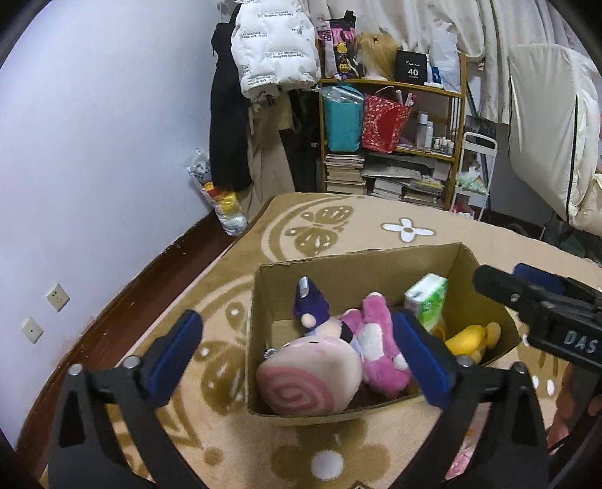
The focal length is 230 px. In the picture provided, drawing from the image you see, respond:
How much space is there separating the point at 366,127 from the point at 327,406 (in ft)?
3.424

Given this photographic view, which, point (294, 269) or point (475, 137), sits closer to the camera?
point (294, 269)

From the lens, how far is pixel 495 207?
107.0 cm

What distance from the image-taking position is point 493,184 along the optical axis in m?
1.010

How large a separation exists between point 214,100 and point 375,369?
1120 millimetres

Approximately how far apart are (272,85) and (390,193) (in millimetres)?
774

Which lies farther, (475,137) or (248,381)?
(475,137)

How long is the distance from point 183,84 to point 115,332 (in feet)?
3.988

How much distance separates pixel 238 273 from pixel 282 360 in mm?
262

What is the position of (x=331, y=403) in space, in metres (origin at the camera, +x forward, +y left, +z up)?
(0.133, -0.023, -0.110)

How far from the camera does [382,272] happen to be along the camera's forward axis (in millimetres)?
246

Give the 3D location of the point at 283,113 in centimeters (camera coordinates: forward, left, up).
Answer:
(97.7, 7.2, 63.2)

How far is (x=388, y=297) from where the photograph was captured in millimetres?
278

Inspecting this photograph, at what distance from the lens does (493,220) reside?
111.1 cm

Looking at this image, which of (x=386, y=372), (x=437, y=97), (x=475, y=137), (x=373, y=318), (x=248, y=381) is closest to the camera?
(x=248, y=381)

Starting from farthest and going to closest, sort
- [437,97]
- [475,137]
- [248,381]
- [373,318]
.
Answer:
[437,97] > [475,137] > [373,318] > [248,381]

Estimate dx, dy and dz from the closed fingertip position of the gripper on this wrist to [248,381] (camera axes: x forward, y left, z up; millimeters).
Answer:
(7, 34, -59)

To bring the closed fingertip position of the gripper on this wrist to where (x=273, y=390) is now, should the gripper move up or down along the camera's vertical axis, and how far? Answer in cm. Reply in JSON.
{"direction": "down", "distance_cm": 7.4}

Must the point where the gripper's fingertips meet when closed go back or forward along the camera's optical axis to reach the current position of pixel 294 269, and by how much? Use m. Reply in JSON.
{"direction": "forward", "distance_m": 0.100}

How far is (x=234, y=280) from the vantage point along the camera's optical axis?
38.2cm

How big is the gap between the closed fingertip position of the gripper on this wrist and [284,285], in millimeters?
116

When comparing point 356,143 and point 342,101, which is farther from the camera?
point 356,143

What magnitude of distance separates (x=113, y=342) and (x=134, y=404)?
1105 mm

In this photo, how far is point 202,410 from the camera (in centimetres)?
20.9

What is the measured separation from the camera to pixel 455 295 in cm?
24.3

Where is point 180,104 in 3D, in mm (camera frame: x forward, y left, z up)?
(861, 566, 684)

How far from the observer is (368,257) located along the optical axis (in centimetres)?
23.0
